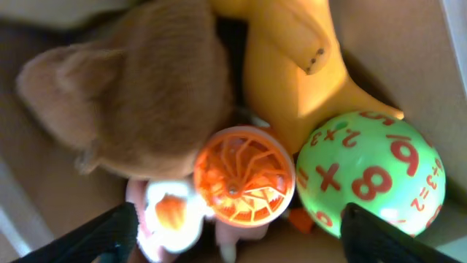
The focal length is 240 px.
(1) The orange disc near column 244, row 167 width in inches? A rough figure will do.
Solution: 2
